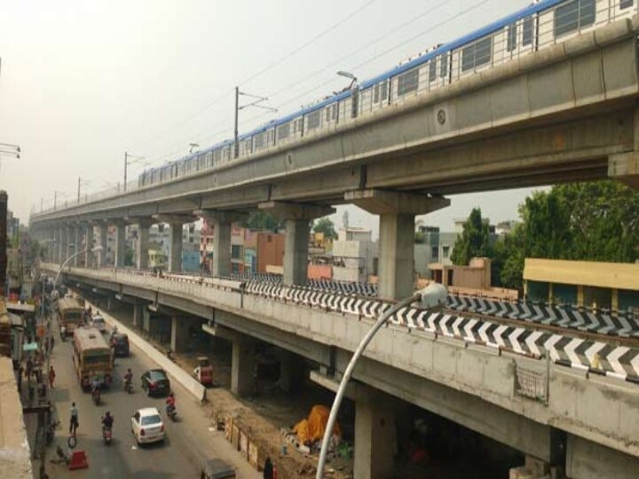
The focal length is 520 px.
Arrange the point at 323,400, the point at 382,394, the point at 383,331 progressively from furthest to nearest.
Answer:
1. the point at 323,400
2. the point at 382,394
3. the point at 383,331

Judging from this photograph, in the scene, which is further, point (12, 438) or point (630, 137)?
point (630, 137)

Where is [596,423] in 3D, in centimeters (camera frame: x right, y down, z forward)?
(507, 336, 944)

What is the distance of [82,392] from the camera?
31.4 metres

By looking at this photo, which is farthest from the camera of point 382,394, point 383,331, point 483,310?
point 483,310

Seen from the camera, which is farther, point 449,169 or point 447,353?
point 449,169

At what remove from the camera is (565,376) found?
10.0m

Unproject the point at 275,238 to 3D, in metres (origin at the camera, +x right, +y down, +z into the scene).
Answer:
(-6.53, -0.20, 76.81)

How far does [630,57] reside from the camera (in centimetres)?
1209

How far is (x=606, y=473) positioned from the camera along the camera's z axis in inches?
386

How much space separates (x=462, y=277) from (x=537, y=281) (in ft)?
44.9

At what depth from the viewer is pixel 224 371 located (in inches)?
1481

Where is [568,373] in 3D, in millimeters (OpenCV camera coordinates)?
(4882, 2637, 10133)

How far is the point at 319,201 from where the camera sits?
3262cm

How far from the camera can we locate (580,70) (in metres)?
13.2

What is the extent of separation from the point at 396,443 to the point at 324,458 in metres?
12.5

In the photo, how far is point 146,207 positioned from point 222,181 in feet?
88.1

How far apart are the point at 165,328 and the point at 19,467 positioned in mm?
44751

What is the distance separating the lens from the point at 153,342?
47.6 m

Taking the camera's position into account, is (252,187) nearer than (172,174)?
Yes

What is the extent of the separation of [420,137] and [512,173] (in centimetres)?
376

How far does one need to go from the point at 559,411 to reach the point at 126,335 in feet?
127

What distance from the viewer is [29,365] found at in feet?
105
